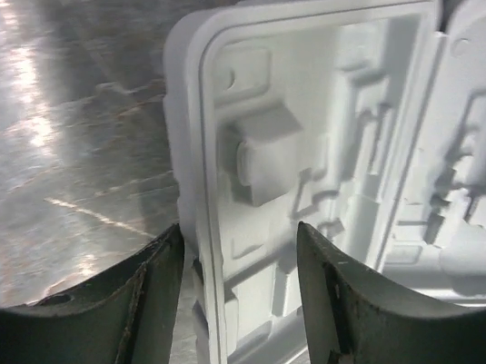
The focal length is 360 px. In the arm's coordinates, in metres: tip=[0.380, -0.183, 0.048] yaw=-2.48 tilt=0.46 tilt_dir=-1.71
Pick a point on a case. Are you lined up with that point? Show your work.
Case: at (341, 116)
Going straight down, the gripper lands at: (239, 235)
Gap right in the picture: about 0.057 m
Gap up in the picture: about 0.037 m
Picture right, in the arm's axes = (cos(yaw), sin(yaw)) = (cos(-2.48), sin(-2.48)) = (-0.789, -0.614)
Picture up, in the arm's axes = (-sin(yaw), cos(yaw)) = (0.614, -0.789)
Move = gap right * picture right + gap up * picture up = 0.057 * (-0.789, -0.614) + 0.037 * (0.614, -0.789) = (-0.022, -0.064) m
New position = tip + move = (0.380, -0.183) + (-0.022, -0.064) = (0.358, -0.247) m
Length of the move = sqrt((-0.022)^2 + (-0.064)^2) = 0.068 m
Lined up (within 0.02 m)? 0.068 >= 0.02, so no
